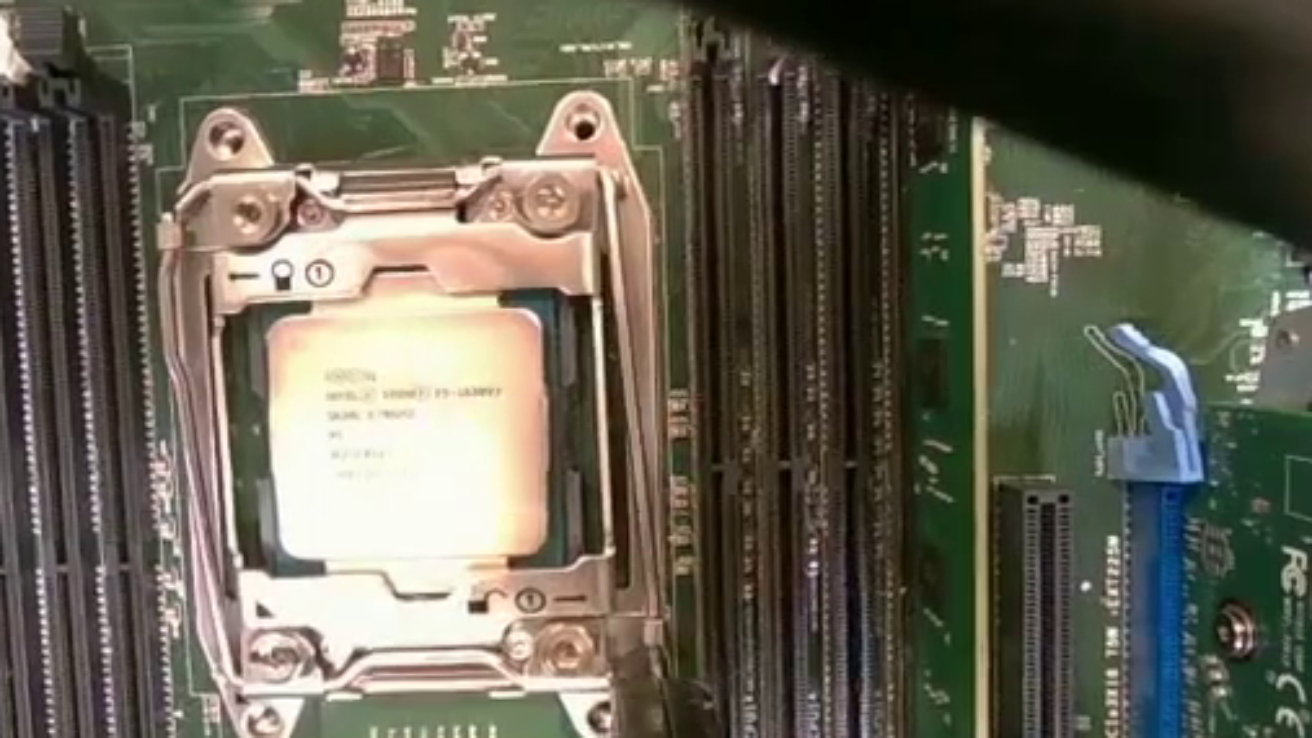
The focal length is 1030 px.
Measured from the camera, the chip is 0.155 m away.
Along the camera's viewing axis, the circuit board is 0.157 m out.
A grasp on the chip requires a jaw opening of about 0.042 m.
